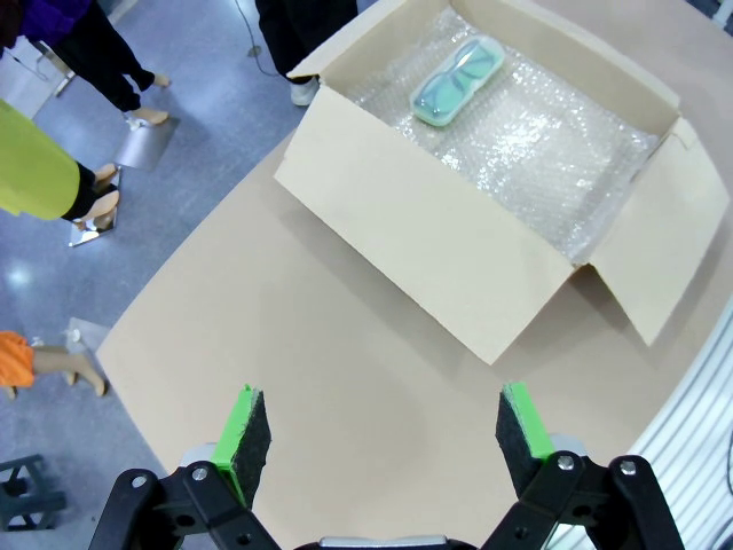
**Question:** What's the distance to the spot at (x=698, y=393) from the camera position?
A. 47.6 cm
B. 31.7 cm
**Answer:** A

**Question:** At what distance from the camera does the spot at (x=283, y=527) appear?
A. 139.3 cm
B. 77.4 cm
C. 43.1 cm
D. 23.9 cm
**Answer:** C

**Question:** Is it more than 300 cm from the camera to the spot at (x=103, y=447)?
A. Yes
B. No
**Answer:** B

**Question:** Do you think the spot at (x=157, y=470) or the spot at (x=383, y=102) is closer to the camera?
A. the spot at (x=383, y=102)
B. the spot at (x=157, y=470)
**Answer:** A

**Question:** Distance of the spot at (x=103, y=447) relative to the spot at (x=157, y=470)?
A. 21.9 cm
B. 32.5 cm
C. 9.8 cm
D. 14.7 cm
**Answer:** B

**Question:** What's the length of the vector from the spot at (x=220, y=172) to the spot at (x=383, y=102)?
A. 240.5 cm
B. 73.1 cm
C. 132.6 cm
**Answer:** C

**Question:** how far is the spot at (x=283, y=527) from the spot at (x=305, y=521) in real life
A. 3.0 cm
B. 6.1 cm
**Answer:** A

